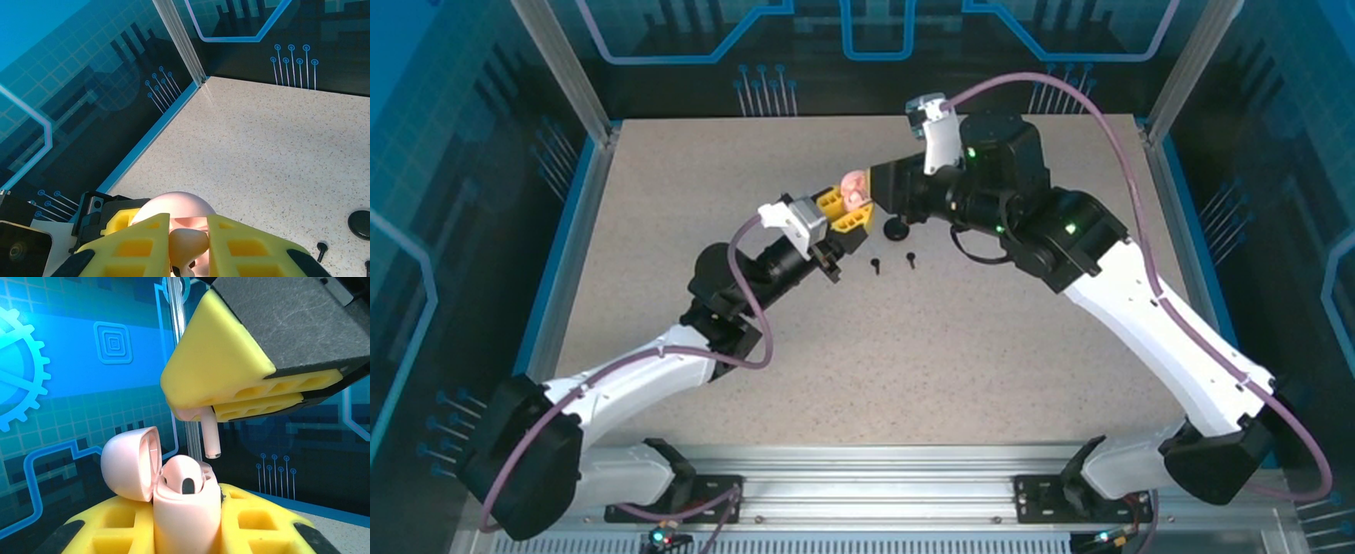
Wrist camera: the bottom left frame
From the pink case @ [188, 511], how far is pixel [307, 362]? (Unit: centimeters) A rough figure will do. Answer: 5cm
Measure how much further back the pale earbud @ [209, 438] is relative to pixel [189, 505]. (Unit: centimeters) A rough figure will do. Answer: 3cm
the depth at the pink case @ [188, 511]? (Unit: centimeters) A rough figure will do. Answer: 6cm
